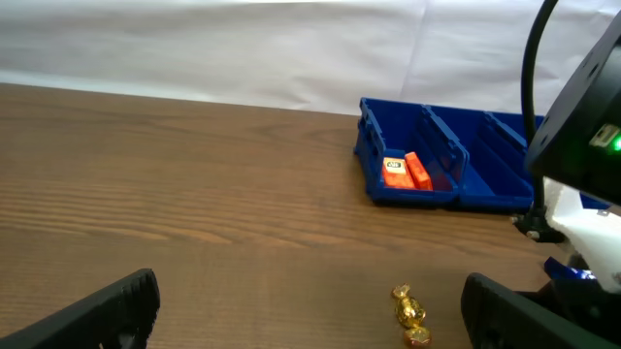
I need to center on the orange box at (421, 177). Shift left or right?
It's right for the orange box at (421, 177).
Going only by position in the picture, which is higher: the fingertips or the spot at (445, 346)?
The fingertips are higher in the picture.
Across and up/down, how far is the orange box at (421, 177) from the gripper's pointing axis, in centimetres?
It's 14.3 centimetres right and 10.9 centimetres down in the gripper's frame.
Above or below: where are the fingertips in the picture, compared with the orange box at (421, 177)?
The fingertips appear below the orange box at (421, 177) in the picture.
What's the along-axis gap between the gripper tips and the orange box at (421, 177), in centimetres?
Roughly 29.6 centimetres.
